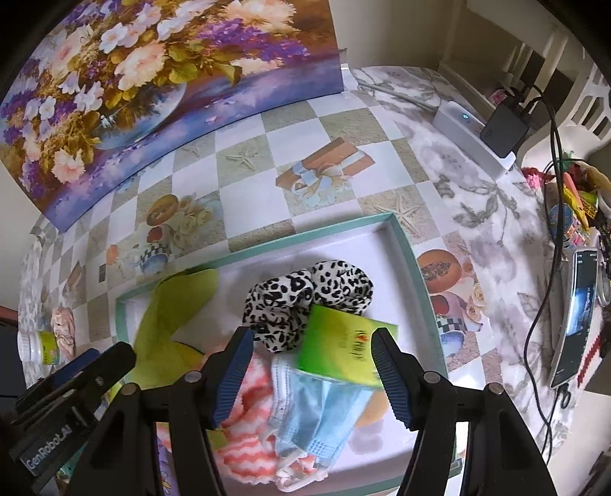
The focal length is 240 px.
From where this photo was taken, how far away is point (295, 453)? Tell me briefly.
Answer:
About 14.0 cm from the camera.
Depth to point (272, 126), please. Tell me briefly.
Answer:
Looks like 24.6 cm.
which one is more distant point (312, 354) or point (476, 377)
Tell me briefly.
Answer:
It would be point (476, 377).
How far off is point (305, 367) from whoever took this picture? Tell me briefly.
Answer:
About 12.7 cm from the camera.
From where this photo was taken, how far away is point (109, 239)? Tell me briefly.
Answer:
Around 24.1 cm.
